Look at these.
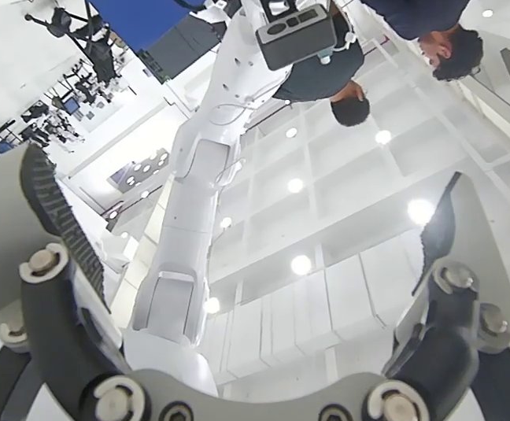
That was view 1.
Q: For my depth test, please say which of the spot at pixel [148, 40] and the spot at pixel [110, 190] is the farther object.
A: spot at pixel [110, 190]
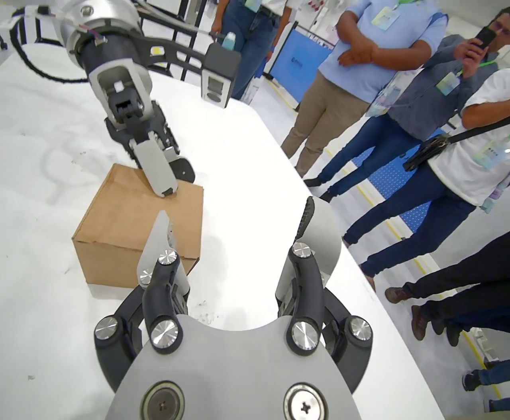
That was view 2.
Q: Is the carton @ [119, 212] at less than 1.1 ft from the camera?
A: Yes
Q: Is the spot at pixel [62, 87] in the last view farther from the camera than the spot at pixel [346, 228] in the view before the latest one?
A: No
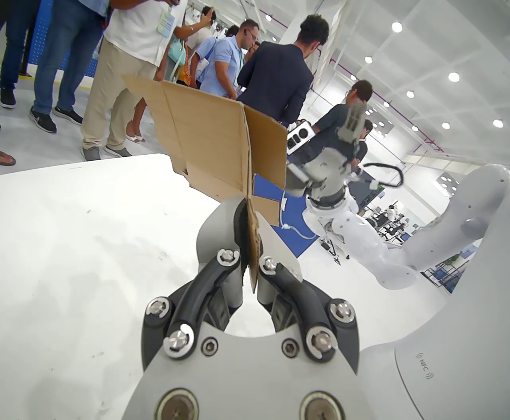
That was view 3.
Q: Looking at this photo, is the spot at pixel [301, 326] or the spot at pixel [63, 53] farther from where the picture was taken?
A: spot at pixel [63, 53]
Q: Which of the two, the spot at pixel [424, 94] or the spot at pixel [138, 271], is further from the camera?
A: spot at pixel [424, 94]
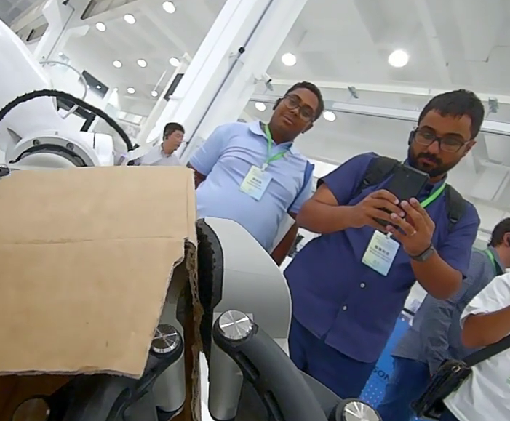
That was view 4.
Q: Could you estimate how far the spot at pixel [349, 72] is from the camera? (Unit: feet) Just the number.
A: 15.4
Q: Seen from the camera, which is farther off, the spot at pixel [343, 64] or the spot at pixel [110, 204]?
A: spot at pixel [343, 64]
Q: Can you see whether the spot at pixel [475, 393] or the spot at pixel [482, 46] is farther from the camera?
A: spot at pixel [482, 46]
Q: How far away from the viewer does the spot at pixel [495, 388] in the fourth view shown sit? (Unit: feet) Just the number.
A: 3.7
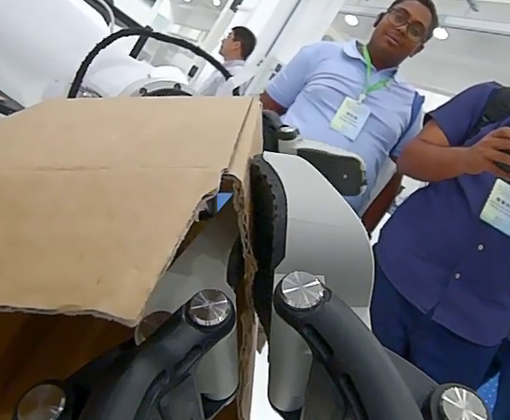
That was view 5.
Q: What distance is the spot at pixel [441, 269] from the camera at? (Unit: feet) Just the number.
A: 3.7
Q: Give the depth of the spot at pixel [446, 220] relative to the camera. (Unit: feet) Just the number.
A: 3.7
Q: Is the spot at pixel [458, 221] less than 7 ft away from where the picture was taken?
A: Yes
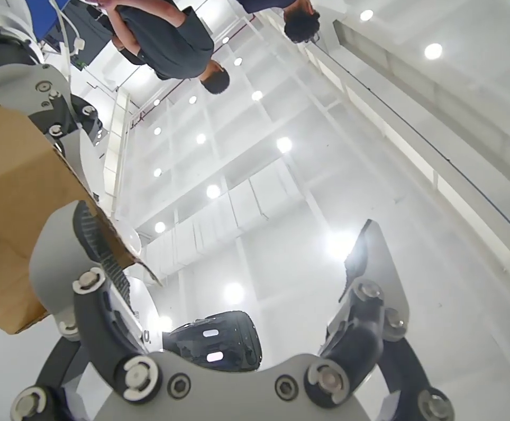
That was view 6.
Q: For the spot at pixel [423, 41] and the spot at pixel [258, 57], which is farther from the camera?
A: spot at pixel [258, 57]
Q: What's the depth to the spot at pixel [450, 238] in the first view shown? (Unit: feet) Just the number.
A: 0.3
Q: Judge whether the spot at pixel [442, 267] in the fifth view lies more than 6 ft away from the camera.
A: No
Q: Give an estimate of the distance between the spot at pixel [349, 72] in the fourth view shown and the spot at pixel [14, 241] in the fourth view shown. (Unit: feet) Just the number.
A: 16.7
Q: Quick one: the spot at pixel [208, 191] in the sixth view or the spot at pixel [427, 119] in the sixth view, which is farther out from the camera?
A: spot at pixel [208, 191] in the sixth view
